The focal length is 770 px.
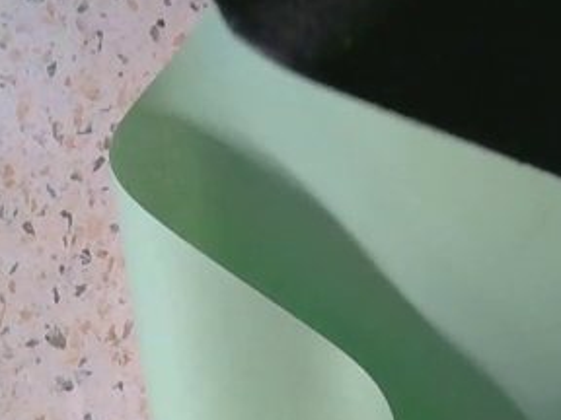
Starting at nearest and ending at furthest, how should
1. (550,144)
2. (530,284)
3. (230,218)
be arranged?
(550,144)
(530,284)
(230,218)

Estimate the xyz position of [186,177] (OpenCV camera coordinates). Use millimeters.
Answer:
(-15, -5, 127)

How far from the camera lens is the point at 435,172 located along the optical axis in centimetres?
11.1

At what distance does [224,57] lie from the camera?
0.420ft

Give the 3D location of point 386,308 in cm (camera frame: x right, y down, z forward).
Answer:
(1.6, 1.5, 11.1)

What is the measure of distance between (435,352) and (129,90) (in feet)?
0.226

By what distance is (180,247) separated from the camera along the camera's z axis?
12.5cm

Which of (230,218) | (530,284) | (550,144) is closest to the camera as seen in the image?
(550,144)

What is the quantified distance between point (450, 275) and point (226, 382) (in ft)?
0.126

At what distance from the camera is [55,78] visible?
14.4cm

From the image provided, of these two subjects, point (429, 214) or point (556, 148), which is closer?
point (556, 148)

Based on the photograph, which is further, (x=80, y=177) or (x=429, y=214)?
(x=80, y=177)

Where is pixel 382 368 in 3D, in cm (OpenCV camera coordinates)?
(1.5, 2.3, 11.0)

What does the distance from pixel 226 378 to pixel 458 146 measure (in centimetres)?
5.0

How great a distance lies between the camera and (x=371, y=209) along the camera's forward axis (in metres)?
0.114

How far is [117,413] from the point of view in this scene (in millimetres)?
131

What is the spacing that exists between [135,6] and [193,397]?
0.220 feet

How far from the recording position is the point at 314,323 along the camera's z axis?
0.115 m

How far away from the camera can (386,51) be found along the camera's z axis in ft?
0.141

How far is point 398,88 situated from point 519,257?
0.066 m

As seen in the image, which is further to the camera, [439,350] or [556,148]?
[439,350]

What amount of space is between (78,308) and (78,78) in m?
0.040

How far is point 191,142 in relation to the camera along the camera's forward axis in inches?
5.05
